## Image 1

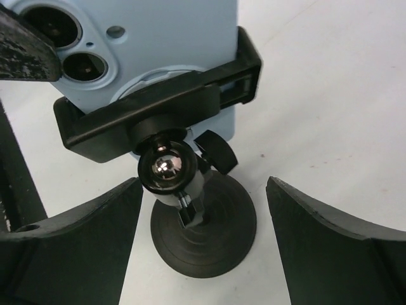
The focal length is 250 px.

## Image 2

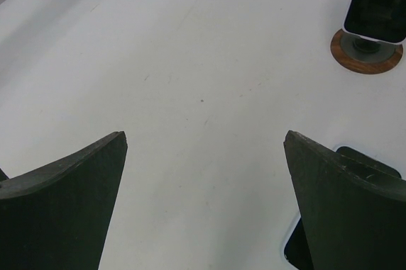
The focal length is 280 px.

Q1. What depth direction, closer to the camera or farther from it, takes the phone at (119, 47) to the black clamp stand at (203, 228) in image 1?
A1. farther

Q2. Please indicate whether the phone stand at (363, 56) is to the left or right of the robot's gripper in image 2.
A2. right

